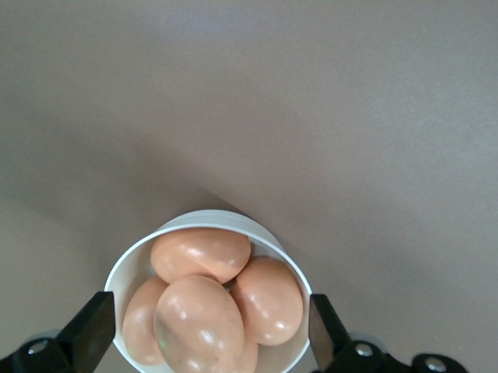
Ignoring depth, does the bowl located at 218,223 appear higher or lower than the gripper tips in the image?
higher

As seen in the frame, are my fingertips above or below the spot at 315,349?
above

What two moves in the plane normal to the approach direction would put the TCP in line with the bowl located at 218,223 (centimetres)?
right: 0.1 centimeters and up: 3.4 centimeters

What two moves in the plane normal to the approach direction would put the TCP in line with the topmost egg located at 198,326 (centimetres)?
left: 0.7 centimeters and down: 0.9 centimeters

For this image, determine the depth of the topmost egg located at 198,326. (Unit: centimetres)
15.8 centimeters

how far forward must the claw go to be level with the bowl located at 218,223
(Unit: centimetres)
1.9 centimeters

